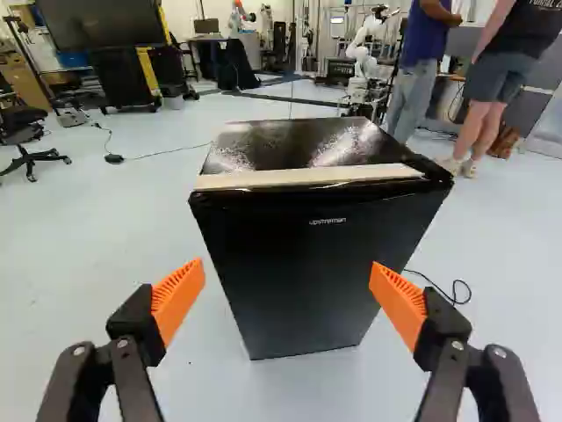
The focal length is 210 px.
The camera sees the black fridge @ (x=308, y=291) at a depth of 22in.
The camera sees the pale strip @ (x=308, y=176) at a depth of 16in.
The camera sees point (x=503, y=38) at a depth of 52in.
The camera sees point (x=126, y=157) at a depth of 91in.
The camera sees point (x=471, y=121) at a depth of 69in.
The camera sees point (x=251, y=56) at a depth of 248in.
